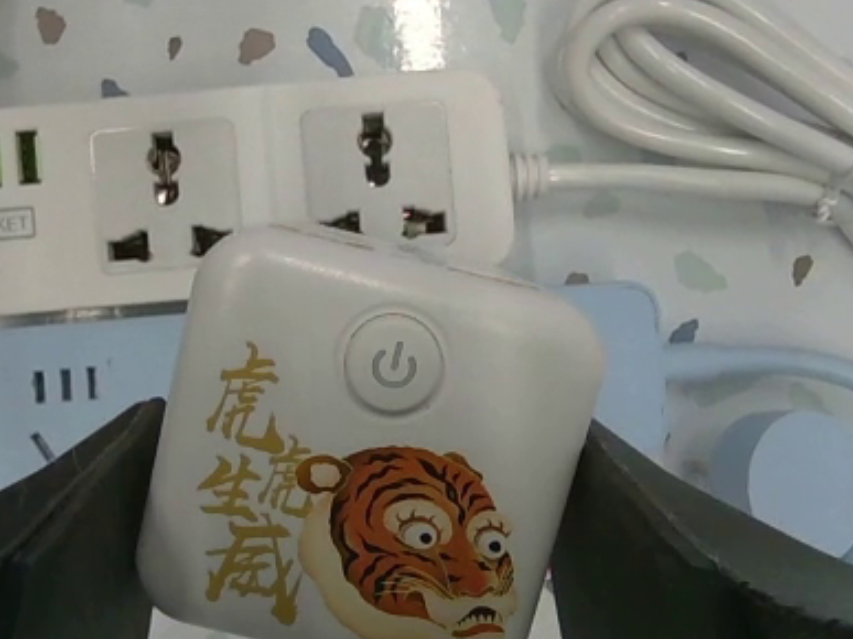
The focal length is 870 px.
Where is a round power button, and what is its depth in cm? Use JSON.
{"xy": [393, 351], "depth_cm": 11.2}
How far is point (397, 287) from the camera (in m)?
0.11
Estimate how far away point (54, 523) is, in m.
0.09
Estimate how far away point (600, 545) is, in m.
0.11
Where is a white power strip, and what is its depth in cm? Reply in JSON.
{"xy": [45, 208], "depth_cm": 20.2}
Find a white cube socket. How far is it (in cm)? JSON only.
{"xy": [382, 404], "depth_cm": 11.3}
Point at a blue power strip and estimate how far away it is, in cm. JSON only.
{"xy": [34, 388], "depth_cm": 20.6}
